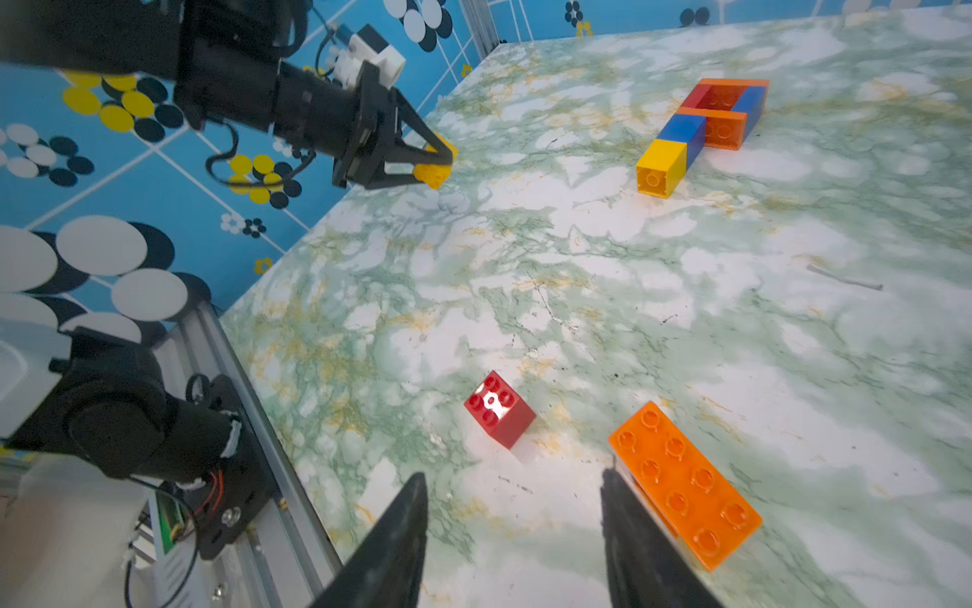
My fingers reach the yellow brick at (x=659, y=169) once I move 13.6 cm to the right, 4.6 cm up and 27.1 cm forward.
Pointing the fingers straight at the orange block at (x=696, y=501) calls for a shift of 8.3 cm to the right and 6.0 cm down.
